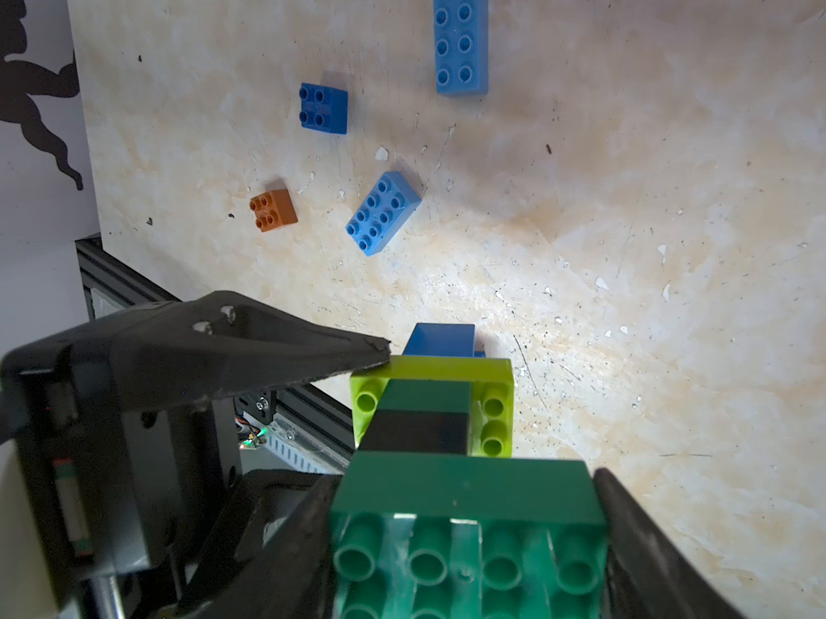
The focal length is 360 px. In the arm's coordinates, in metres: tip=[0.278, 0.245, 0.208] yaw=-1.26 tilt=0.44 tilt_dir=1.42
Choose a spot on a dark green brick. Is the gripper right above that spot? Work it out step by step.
Dark green brick: at (461, 488)
Going straight down, the gripper lands at: (463, 493)
Offset right in the picture ≈ 0.002 m
Offset up in the picture ≈ 0.007 m
Picture right, in the arm's axes = (cos(yaw), sin(yaw)) = (cos(-1.26), sin(-1.26)) = (0.306, -0.952)
Picture up, in the arm's axes = (-sin(yaw), cos(yaw)) = (0.952, 0.306)
Move = offset right * picture right + offset up * picture up = 0.002 * (0.306, -0.952) + 0.007 * (0.952, 0.306) = (0.007, 0.000) m
New position = tip + move = (0.278, 0.245) + (0.007, 0.000) = (0.285, 0.245) m
Distance to move = sqrt(0.007^2 + 0.000^2) = 0.007 m
Lined up (within 0.02 m)? 0.007 < 0.02, so yes
